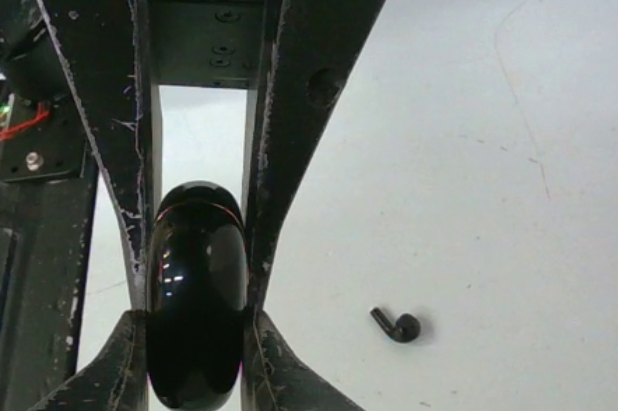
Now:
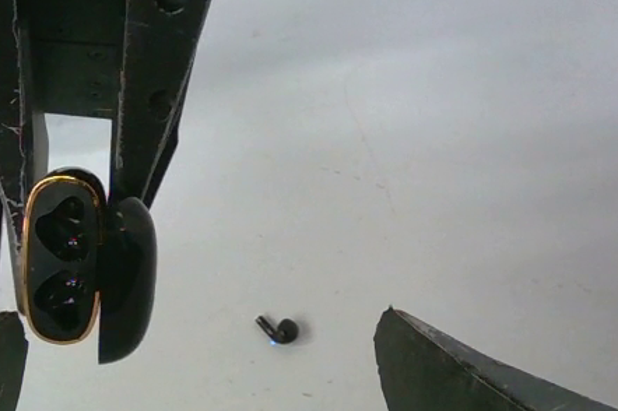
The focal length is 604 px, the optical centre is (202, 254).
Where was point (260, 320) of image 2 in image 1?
[376, 313]
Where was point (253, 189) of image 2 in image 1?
[376, 157]
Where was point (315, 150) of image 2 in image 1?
[454, 113]
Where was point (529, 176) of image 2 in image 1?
out of view
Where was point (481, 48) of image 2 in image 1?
out of view
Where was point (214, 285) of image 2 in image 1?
[324, 267]
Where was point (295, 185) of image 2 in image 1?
[427, 154]
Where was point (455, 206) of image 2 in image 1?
out of view
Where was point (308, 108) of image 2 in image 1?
[448, 62]
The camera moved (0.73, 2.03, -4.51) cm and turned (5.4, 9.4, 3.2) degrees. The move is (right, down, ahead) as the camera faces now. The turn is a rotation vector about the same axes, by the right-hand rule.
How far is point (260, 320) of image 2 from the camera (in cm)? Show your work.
In image 1: (376, 313)
Lens distortion: small
Without the rotation = (376, 313) rotated by (-5.4, -9.4, -3.2) degrees = (279, 361)
Shift in y = 361 - 320 = 41 px
Pixels from centre = 361 - 254 = 107 px
Depth = (focal length * move down - pixels from centre * move ahead) / shift = (604 * 2.03 - 107 * (-4.51)) / 41 = (1226.12 - (-482.57)) / 41 = 1708.69 / 41 = 41.7 cm
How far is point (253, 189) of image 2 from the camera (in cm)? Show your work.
In image 1: (376, 157)
Lens distortion: small
Without the rotation = (376, 157) rotated by (-5.4, -9.4, -3.2) degrees = (268, 211)
Shift in y = 211 - 189 = 22 px
Pixels from centre = 211 - 254 = -43 px
Depth = (focal length * move down - pixels from centre * move ahead) / shift = (604 * 2.03 - (-43) * (-4.51)) / 22 = (1226.12 - 193.93) / 22 = 1032.19 / 22 = 46.9 cm
